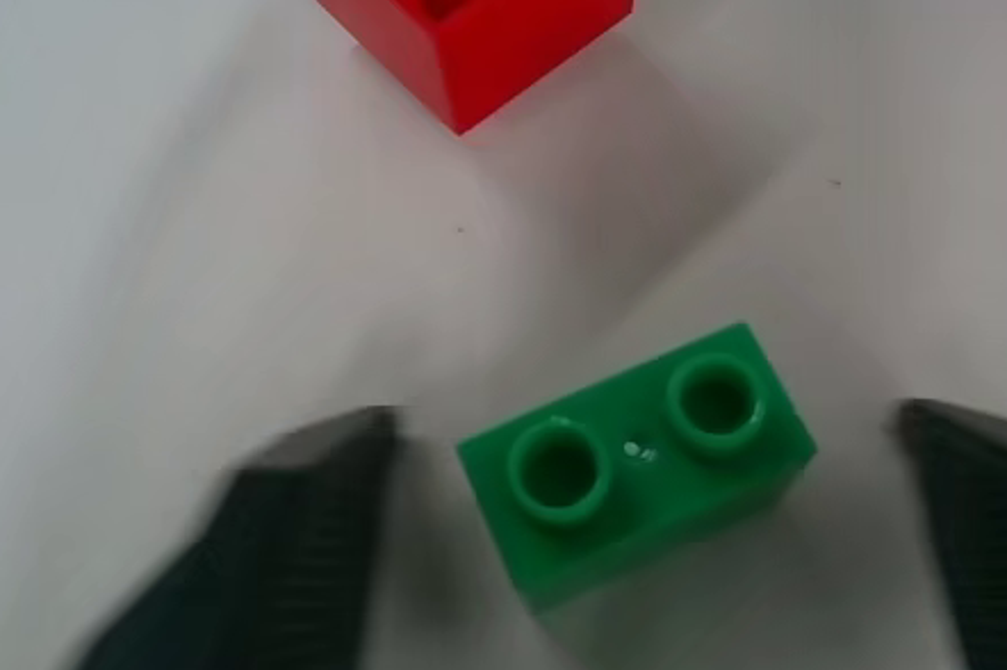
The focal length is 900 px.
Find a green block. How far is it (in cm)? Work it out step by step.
Pixel: (691, 440)
Endpoints: (490, 531), (788, 398)
Span in the image = sqrt((788 - 490)^2 + (531 - 398)^2) = 326 px
True span: about 3.4 cm
Depth = focal length * true span / span in the image = 900 * 3.4 / 326 = 9.4 cm
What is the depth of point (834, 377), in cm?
11.9
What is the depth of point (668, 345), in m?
0.121
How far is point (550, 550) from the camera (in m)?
0.089
